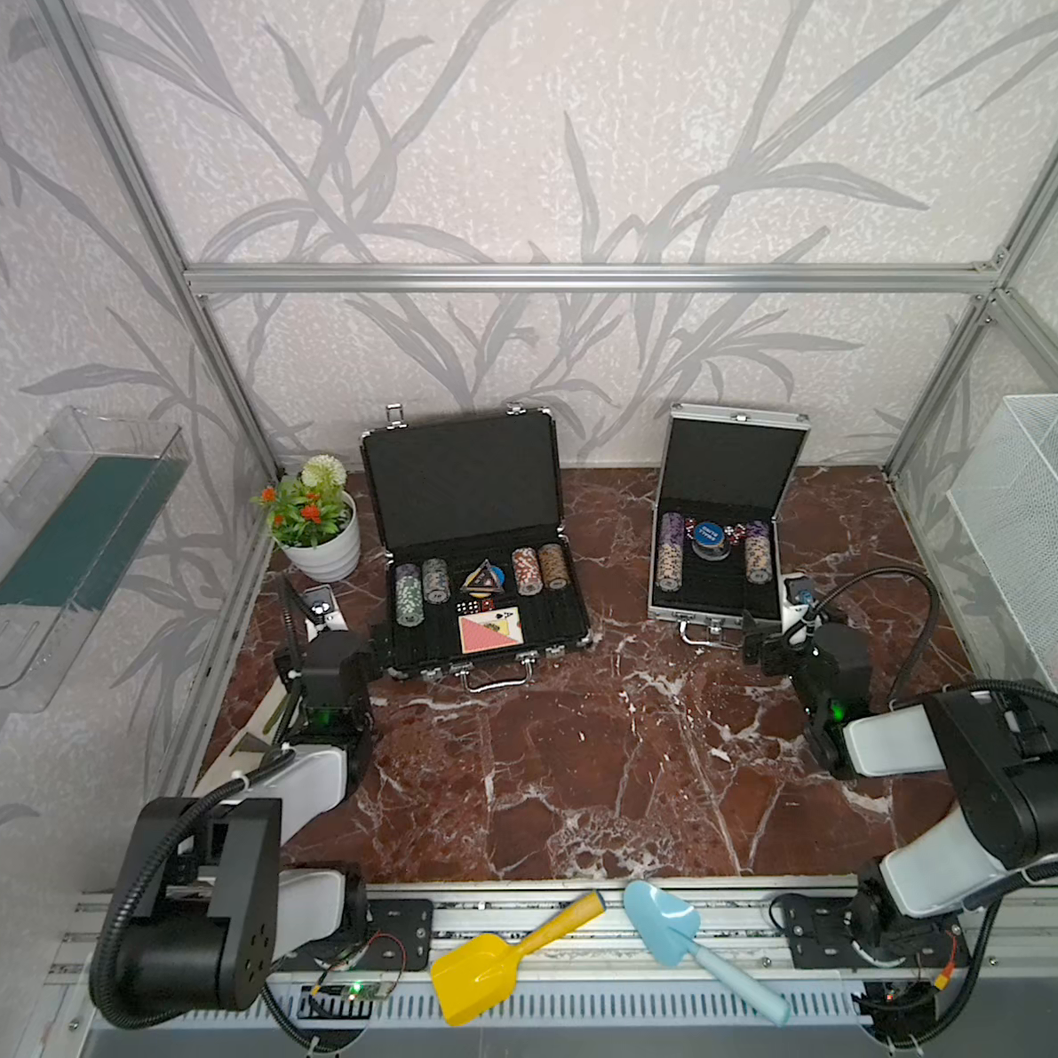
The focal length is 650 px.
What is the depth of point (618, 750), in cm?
89.6
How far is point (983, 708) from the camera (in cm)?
54.4
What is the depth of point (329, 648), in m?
0.70
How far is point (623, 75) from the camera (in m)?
0.79
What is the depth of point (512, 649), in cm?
95.6
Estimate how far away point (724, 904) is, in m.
0.78
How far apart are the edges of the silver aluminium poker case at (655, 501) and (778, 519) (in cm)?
21.1
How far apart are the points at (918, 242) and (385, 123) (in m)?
0.76
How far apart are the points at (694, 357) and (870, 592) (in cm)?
48.1
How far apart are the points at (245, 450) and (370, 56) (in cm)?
68.1
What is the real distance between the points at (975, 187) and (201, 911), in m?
1.16
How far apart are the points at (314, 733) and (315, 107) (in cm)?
74.8
